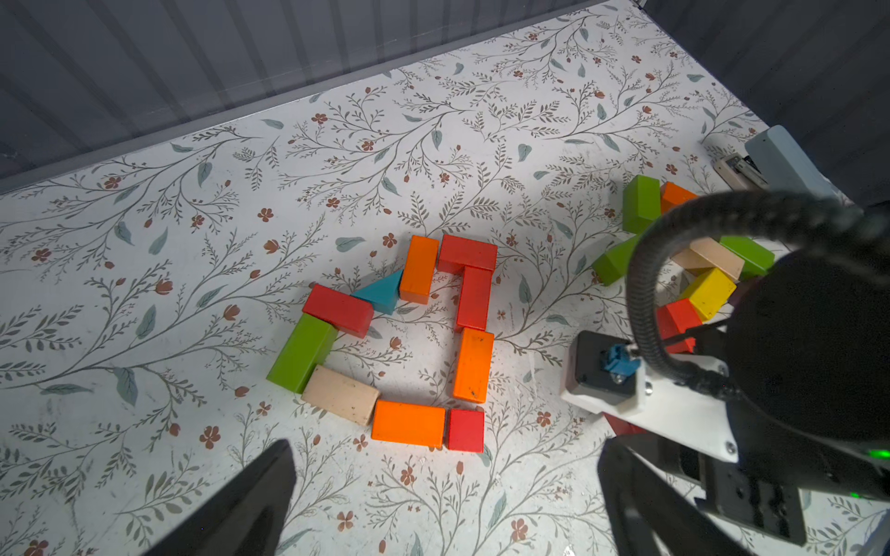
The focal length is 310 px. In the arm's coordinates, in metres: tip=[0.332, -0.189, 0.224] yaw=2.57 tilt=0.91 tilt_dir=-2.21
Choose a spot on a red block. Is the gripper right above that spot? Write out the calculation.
Red block: pixel (341, 309)
Going straight down, the gripper lands at: (426, 440)
Offset right in the picture ~ -0.081 m
Offset up in the picture ~ 0.104 m
Picture right, in the arm's axes = (cos(yaw), sin(yaw)) = (cos(2.57), sin(2.57)) = (-0.841, 0.541)
Picture up, in the arm's axes = (-sin(yaw), cos(yaw)) = (-0.541, -0.841)
Move = offset right * picture right + offset up * picture up = -0.081 * (-0.841, 0.541) + 0.104 * (-0.541, -0.841) = (0.012, -0.131) m
Target = tip + move = (0.332, -0.189) + (0.012, -0.131) = (0.344, -0.320) m
Length of the move = sqrt(0.012**2 + (-0.131)**2) = 0.132 m
Lined up (within 0.02 m)? 0.132 >= 0.02, so no
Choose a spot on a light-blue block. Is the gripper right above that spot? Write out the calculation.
Light-blue block: pixel (381, 294)
Going straight down, the gripper lands at: (426, 440)
Offset right in the picture ~ -0.045 m
Offset up in the picture ~ 0.118 m
Picture right, in the arm's axes = (cos(yaw), sin(yaw)) = (cos(2.57), sin(2.57)) = (-0.841, 0.541)
Picture up, in the arm's axes = (-sin(yaw), cos(yaw)) = (-0.541, -0.841)
Move = offset right * picture right + offset up * picture up = -0.045 * (-0.841, 0.541) + 0.118 * (-0.541, -0.841) = (-0.026, -0.124) m
Target = tip + move = (0.332, -0.189) + (-0.026, -0.124) = (0.306, -0.313) m
Length of the move = sqrt((-0.026)**2 + (-0.124)**2) = 0.127 m
Lined up (within 0.02 m)? 0.127 >= 0.02, so no
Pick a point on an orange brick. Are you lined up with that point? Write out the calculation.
Orange brick: pixel (477, 342)
Going straight down, the gripper lands at: (426, 440)
Offset right in the picture ~ 0.046 m
Offset up in the picture ~ 0.076 m
Picture right, in the arm's axes = (cos(yaw), sin(yaw)) = (cos(2.57), sin(2.57)) = (-0.841, 0.541)
Picture up, in the arm's axes = (-sin(yaw), cos(yaw)) = (-0.541, -0.841)
Move = offset right * picture right + offset up * picture up = 0.046 * (-0.841, 0.541) + 0.076 * (-0.541, -0.841) = (-0.080, -0.039) m
Target = tip + move = (0.332, -0.189) + (-0.080, -0.039) = (0.252, -0.228) m
Length of the move = sqrt((-0.080)**2 + (-0.039)**2) = 0.089 m
Lined up (within 0.02 m)? 0.089 >= 0.02, so no
